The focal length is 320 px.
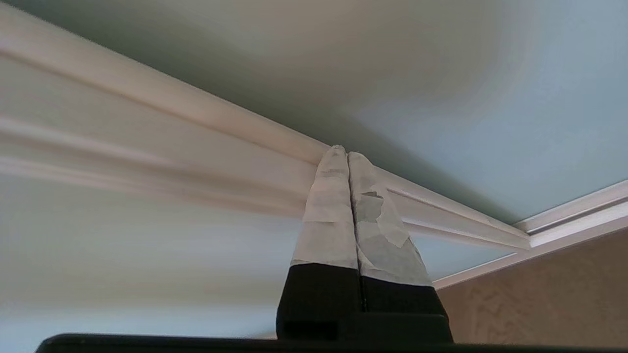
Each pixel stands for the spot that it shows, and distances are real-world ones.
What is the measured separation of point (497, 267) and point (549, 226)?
5.43 inches

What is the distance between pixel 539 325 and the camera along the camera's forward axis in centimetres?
55.6

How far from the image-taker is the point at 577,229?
491 mm

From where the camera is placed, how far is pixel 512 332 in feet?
1.894

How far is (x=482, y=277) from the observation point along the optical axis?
629 millimetres

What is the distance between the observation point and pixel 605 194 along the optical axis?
0.471 metres

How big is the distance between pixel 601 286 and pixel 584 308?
4.5cm

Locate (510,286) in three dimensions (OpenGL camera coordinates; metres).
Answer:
(0.371, -0.205, -0.596)

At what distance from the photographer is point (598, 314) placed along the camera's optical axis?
51.3cm

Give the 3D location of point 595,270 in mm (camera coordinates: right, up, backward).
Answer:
(471, -155, -528)

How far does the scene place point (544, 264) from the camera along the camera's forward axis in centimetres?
57.2

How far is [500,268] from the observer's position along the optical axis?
0.613 m

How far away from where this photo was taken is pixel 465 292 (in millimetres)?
642

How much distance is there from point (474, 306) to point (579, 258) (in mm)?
203

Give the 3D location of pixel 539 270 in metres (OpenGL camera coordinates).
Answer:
(0.411, -0.169, -0.574)
